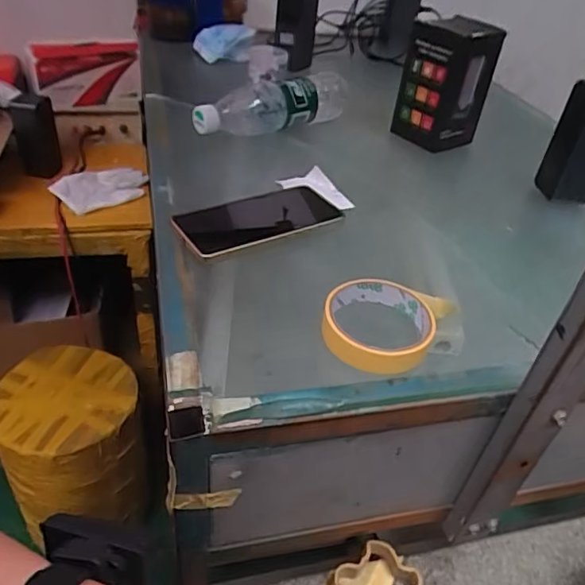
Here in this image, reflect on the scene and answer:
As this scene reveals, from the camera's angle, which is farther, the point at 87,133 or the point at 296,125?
the point at 87,133

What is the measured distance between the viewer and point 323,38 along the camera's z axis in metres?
1.099

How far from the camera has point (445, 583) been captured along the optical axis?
51.3 cm

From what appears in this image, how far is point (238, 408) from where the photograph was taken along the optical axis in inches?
13.89

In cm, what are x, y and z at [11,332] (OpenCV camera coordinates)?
(-49.2, 7.0, 93.0)

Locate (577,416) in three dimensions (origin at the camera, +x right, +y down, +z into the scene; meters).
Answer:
(0.243, 0.105, 0.453)

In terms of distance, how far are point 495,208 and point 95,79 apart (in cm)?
70.6

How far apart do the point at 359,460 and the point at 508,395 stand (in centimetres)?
12.3

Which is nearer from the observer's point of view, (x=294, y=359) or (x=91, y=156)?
(x=294, y=359)

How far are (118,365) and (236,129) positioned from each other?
0.455 meters

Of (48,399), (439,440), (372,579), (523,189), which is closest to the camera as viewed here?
(439,440)

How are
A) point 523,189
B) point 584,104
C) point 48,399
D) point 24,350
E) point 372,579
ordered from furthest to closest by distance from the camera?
point 24,350 → point 48,399 → point 523,189 → point 584,104 → point 372,579

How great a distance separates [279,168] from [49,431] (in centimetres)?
52.5

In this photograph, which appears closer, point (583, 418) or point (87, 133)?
point (583, 418)

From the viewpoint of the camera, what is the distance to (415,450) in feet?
1.403

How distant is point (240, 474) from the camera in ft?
1.268

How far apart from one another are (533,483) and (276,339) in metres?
0.317

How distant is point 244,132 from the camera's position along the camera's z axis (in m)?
0.691

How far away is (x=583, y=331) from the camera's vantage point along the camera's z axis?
1.107 ft

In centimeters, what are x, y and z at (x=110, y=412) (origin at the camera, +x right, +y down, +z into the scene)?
(-28.2, 18.6, 82.5)

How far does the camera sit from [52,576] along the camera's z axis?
298 millimetres

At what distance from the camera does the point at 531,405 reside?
1.253 feet

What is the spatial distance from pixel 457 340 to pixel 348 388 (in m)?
0.291
